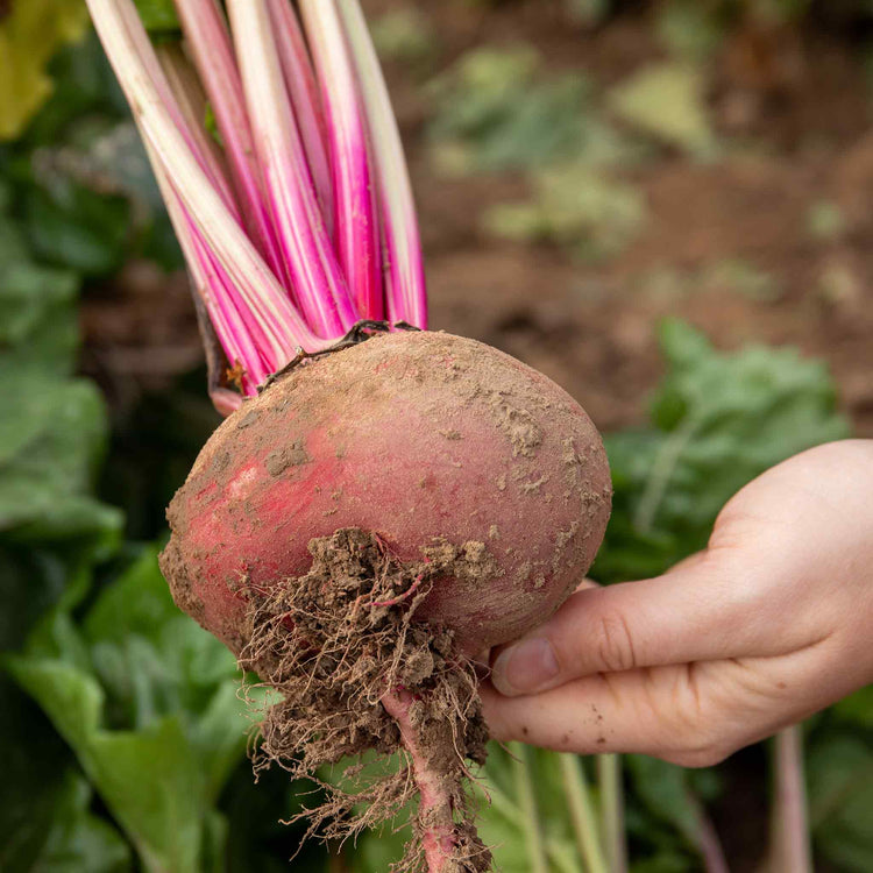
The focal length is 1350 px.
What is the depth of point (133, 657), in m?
0.47
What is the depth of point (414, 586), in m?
0.32
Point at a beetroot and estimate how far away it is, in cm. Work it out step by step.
Pixel: (400, 485)
Edges: (174, 499), (607, 472)
Span in the image = sqrt((607 - 174)^2 + (499 - 472)^2) = 434 px
Physical span: about 10.3 cm
Depth = focal length * physical span / span in the image = 1350 * 10.3 / 434 = 32.0 cm
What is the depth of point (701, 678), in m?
0.35
